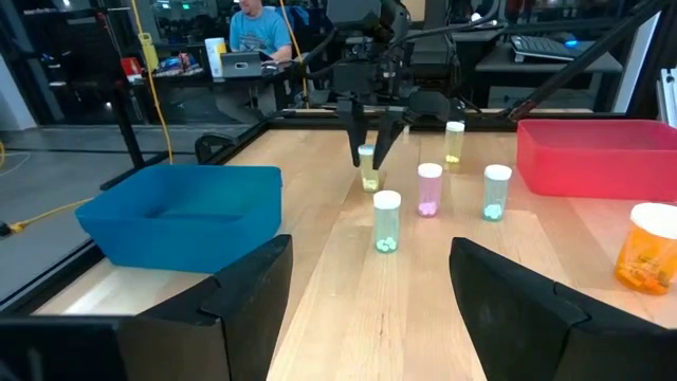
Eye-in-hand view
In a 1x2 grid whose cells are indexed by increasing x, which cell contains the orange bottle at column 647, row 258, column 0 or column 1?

Column 1

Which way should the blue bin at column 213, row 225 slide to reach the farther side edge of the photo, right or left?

Right

